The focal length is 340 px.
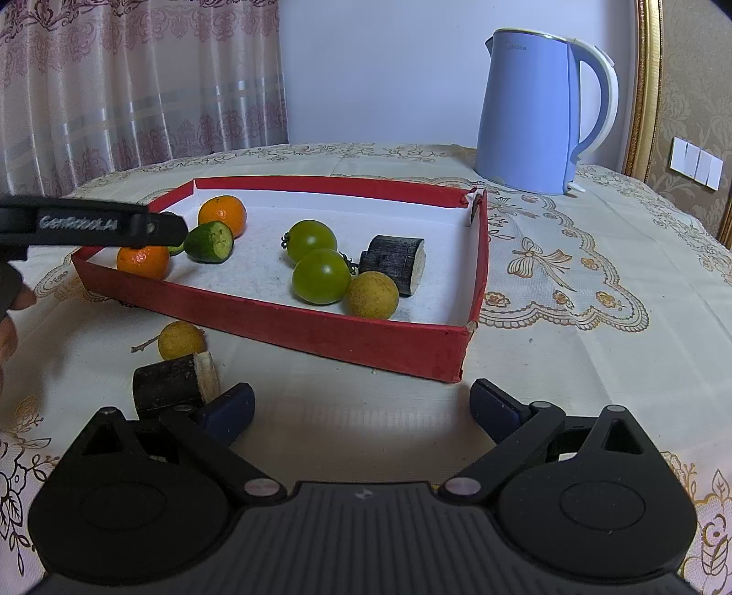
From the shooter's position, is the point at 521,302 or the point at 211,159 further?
the point at 211,159

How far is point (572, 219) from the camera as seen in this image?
334 millimetres

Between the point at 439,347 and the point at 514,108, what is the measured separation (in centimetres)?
38.6

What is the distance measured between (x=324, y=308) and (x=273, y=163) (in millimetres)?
388

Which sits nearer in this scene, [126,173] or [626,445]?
[626,445]

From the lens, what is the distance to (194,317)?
0.190 metres

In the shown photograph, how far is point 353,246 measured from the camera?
266mm

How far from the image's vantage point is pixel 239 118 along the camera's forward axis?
3.585 ft

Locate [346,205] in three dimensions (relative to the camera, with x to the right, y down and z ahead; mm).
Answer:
(-16, -95, 316)

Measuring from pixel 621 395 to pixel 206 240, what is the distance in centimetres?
29.4

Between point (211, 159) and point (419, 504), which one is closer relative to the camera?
point (419, 504)

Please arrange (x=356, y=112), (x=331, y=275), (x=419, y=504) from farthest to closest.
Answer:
1. (x=356, y=112)
2. (x=331, y=275)
3. (x=419, y=504)

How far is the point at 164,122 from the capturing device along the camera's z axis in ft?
2.654

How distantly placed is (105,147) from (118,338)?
2.950 feet

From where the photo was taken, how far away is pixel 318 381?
0.165m

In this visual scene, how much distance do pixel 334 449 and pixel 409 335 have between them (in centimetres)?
5.8

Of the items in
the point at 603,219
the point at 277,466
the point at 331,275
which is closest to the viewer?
the point at 277,466

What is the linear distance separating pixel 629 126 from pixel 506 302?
0.822m

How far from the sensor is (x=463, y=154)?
52.9 cm

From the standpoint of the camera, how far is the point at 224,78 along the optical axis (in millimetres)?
965

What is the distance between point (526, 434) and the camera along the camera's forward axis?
73 mm

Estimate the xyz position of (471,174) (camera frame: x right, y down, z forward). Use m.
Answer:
(0.155, -0.188, 0.449)

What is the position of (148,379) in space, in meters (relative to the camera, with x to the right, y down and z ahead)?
(-0.091, 0.031, 0.122)
